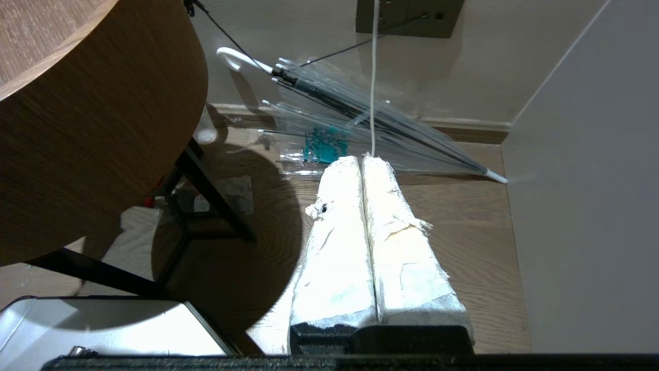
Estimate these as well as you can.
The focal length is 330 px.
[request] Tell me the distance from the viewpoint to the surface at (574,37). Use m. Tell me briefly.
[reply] Roughly 0.555 metres.
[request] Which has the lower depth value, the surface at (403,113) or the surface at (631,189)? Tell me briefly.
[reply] Should be the surface at (631,189).
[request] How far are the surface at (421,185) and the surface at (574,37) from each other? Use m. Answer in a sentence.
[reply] It's about 0.389 metres.
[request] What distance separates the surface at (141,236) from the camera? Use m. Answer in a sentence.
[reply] It's about 0.768 metres away.
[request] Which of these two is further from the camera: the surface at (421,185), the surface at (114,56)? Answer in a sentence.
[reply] The surface at (421,185), it's more distant.
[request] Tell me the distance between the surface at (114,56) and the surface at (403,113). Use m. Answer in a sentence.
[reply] My estimate is 0.596 metres.
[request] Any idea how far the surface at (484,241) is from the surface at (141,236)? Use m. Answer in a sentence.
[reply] I'd say 0.780 metres.
